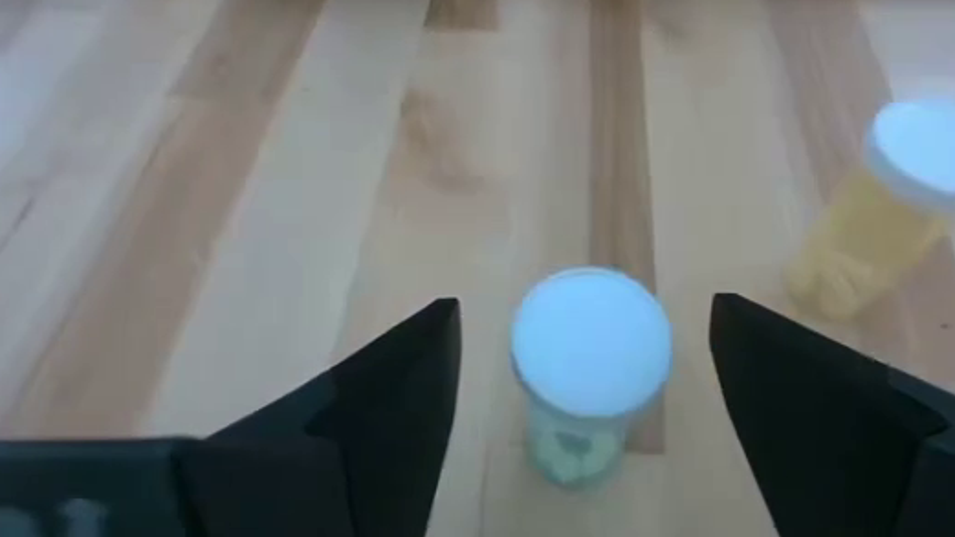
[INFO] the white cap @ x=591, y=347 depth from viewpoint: 97mm
